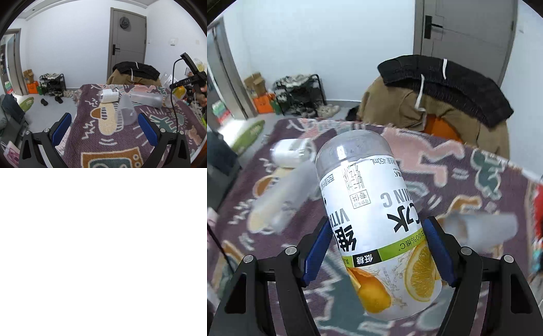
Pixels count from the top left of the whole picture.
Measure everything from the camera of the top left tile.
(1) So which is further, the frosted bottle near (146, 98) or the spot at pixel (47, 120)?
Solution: the spot at pixel (47, 120)
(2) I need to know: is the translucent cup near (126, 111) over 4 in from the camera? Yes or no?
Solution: yes
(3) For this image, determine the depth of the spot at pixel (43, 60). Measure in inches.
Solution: 56.7 in
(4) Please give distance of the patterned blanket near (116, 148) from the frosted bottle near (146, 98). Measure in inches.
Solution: 11.6 in
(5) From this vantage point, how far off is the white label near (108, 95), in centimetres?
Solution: 39.1 cm
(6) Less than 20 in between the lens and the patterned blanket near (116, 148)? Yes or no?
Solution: yes
